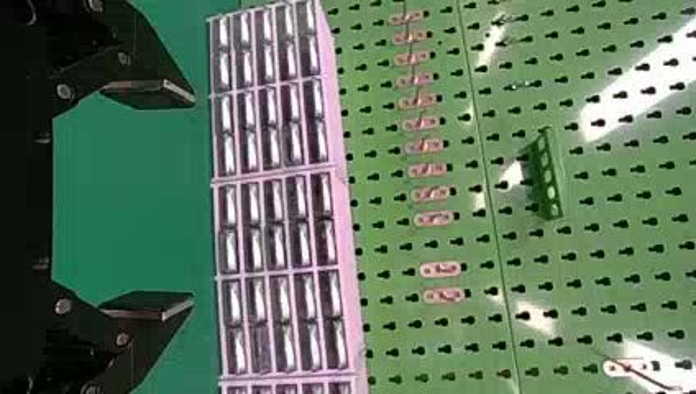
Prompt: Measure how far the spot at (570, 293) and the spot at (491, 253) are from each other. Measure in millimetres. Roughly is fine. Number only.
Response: 153

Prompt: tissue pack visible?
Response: no

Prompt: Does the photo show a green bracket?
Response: yes

